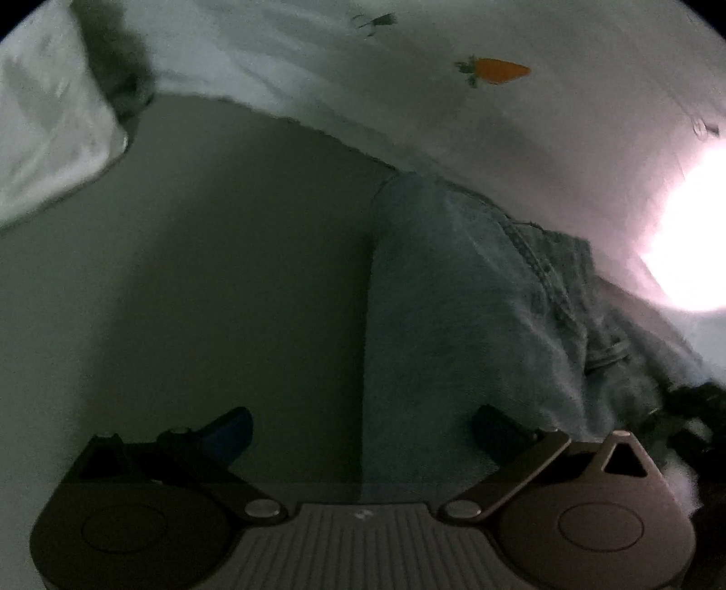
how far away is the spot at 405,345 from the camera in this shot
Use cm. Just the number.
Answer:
16.4
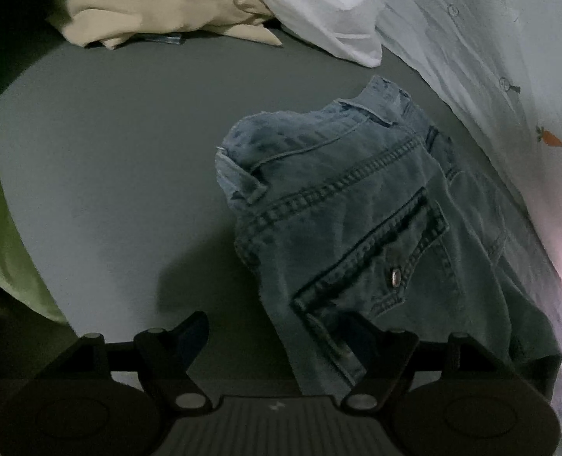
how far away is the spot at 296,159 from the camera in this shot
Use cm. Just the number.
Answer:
17.4
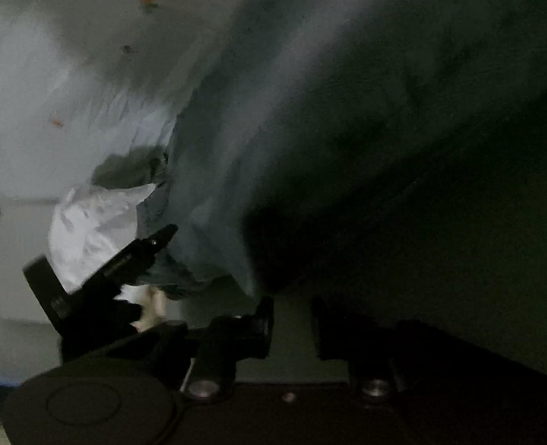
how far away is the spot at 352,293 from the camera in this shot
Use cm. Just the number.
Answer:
14.3
